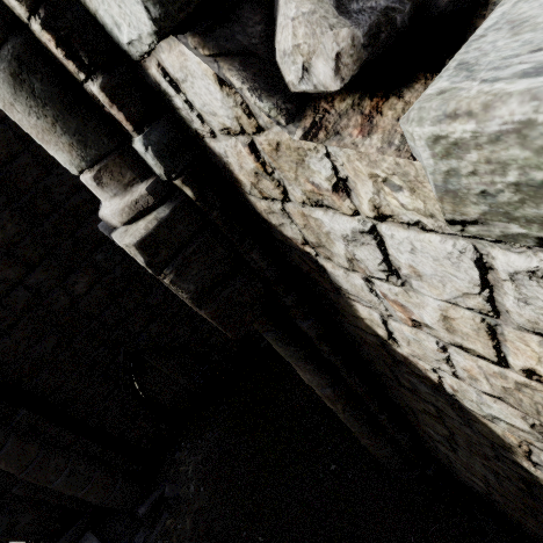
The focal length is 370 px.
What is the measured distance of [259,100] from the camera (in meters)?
1.48

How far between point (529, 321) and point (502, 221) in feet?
1.82

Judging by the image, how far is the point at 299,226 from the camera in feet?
7.16

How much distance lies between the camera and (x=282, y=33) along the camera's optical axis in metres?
1.32

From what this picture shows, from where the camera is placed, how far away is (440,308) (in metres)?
1.77

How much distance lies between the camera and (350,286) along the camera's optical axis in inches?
94.3

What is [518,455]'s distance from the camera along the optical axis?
2.69 meters

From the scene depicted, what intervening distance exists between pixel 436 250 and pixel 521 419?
4.78 feet

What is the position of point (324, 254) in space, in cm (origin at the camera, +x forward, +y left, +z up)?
(227, -32, 11)

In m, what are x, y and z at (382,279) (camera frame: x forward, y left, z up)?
(1.97, -0.59, -0.04)

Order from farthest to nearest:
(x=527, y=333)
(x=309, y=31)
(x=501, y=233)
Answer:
1. (x=527, y=333)
2. (x=309, y=31)
3. (x=501, y=233)

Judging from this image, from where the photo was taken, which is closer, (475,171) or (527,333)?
(475,171)

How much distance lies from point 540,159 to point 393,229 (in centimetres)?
70

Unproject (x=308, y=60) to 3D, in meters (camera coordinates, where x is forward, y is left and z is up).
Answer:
(1.27, -0.13, 0.73)

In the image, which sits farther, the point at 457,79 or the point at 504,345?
the point at 504,345

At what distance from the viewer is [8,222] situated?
6.05m

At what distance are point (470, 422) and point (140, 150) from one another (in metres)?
3.08

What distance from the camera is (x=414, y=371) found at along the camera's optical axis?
9.48 feet

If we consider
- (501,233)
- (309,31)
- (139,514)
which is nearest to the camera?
(501,233)

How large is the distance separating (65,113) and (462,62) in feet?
6.96

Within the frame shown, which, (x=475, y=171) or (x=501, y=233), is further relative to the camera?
(x=501, y=233)

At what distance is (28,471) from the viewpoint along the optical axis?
6739 millimetres

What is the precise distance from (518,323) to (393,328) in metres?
1.09
